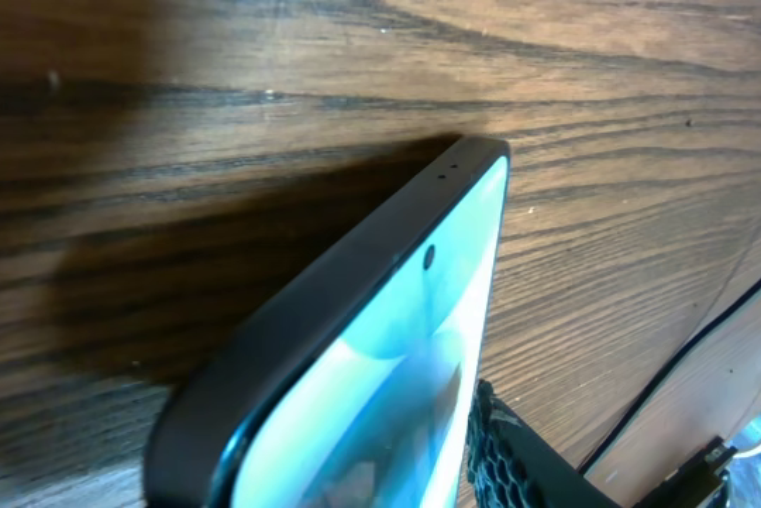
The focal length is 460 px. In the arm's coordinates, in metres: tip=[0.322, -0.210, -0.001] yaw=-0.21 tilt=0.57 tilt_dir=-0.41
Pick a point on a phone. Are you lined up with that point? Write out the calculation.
Phone: at (314, 422)
Spot straight below the gripper: (388, 416)
Gap right in the picture ≈ -0.022 m
Gap up in the picture ≈ 0.036 m
Picture right, in the arm's axes = (cos(yaw), sin(yaw)) = (cos(-0.21), sin(-0.21)) = (0.978, -0.208)
Picture up, in the arm's axes = (-sin(yaw), cos(yaw)) = (0.208, 0.978)
Move = gap right * picture right + gap up * picture up = -0.022 * (0.978, -0.208) + 0.036 * (0.208, 0.978) = (-0.014, 0.040) m
Goal = tip + move = (0.322, -0.210) + (-0.014, 0.040) = (0.308, -0.170) m
Distance to move = sqrt((-0.014)^2 + 0.040^2) = 0.042 m
Lined up (within 0.02 m)? 0.042 >= 0.02, so no
